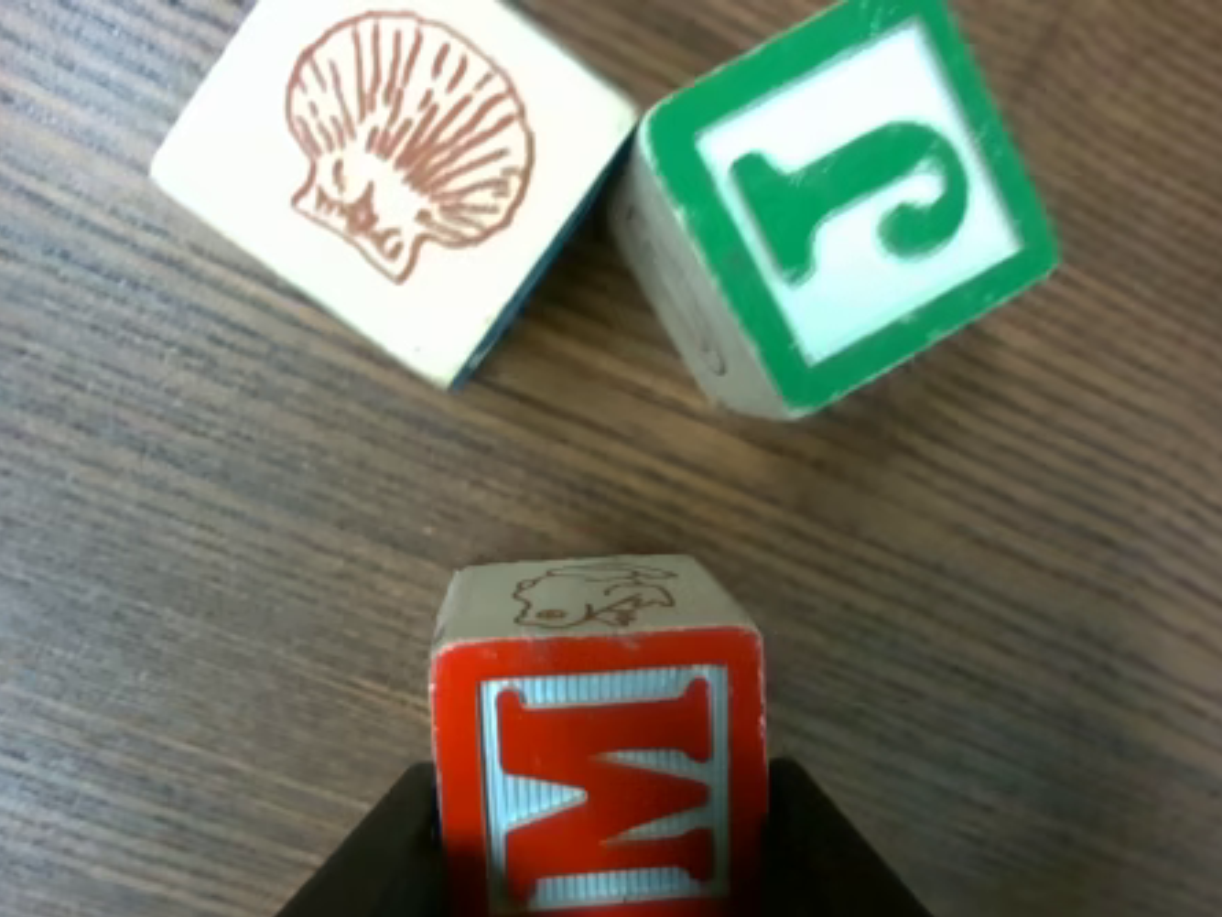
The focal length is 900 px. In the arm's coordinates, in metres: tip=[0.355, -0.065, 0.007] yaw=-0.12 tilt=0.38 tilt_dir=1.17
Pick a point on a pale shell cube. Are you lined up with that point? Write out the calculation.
Pale shell cube: pixel (394, 171)
Spot straight below the gripper: (601, 810)
Offset right in the image ≈ -0.020 m
Offset up in the image ≈ 0.062 m
Image right, in the arm's axes = (cos(yaw), sin(yaw)) = (cos(-0.12), sin(-0.12)) = (0.993, -0.120)
Image up, in the arm's axes = (-sin(yaw), cos(yaw)) = (0.120, 0.993)
Move = offset right × image right + offset up × image up = -0.020 × (0.993, -0.120) + 0.062 × (0.120, 0.993) = (-0.012, 0.064) m
Goal = tip + move = (0.355, -0.065) + (-0.012, 0.064) = (0.343, -0.001) m
Length of the move = √((-0.012)² + 0.064²) = 0.065 m
Lined up (within 0.02 m)? 0.065 ≥ 0.02, so no
